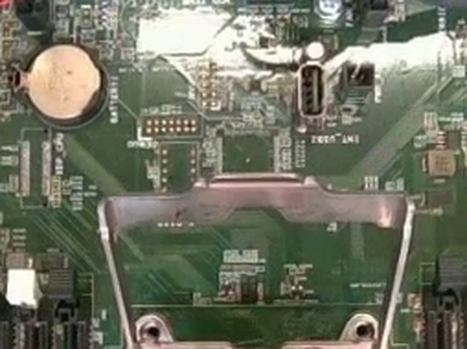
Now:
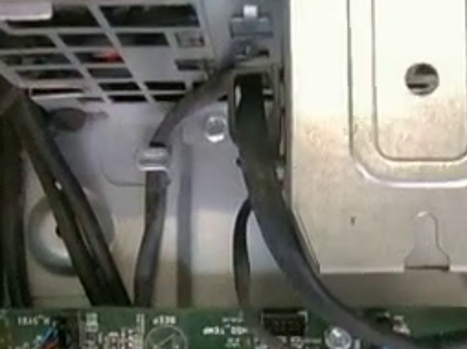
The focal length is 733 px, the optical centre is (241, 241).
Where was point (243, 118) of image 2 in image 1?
out of view
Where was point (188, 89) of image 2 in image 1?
out of view
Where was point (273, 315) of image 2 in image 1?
out of view
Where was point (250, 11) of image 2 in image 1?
out of view
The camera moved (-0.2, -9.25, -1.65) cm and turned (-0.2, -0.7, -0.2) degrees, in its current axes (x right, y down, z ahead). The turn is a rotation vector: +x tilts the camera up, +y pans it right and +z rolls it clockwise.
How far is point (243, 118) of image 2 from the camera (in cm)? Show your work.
In image 1: out of view, so can't triangulate
Depth by eye ≈ 15.3 cm
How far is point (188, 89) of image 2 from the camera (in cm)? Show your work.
In image 1: out of view, so can't triangulate
Depth by eye ≈ 20.8 cm
